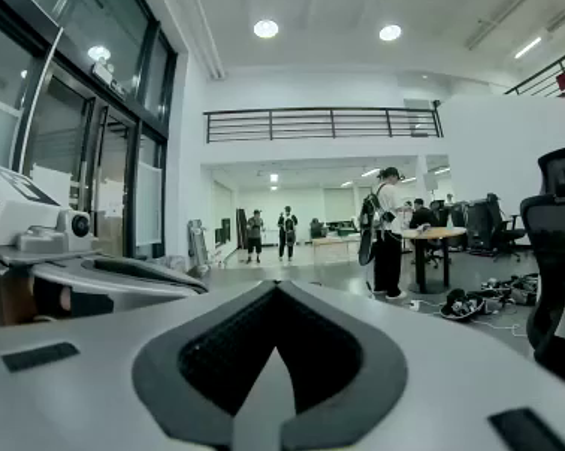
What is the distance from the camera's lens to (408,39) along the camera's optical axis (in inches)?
189.98

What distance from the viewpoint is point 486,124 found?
3516 mm

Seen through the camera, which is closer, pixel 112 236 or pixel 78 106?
pixel 78 106

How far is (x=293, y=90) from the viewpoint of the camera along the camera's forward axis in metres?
5.042

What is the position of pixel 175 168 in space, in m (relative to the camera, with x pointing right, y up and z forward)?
(-1.918, 0.973, 3.705)

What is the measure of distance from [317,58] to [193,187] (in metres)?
4.490

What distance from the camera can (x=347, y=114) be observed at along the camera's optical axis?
5.090 meters

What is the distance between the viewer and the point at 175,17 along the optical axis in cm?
268.7

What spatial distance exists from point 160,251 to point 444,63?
9.054 m

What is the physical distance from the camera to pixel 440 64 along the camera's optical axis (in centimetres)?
493.4

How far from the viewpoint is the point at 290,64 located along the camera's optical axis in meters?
4.763

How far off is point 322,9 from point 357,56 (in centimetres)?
158.6

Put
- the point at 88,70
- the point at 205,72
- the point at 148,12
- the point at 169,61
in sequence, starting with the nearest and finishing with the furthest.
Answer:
the point at 88,70 → the point at 148,12 → the point at 169,61 → the point at 205,72

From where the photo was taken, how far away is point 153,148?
3598 mm

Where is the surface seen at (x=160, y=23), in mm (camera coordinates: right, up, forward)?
(-2216, 3478, 2670)

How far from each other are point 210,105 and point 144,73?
2461mm

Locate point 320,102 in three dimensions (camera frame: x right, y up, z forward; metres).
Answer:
(0.990, 3.071, 5.072)

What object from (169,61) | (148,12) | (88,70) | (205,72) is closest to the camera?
(88,70)

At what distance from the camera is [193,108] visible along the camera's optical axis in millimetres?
4179

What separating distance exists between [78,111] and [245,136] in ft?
12.318

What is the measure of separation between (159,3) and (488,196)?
22.079 feet

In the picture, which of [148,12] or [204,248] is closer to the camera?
[148,12]

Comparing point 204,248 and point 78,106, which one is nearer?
point 78,106
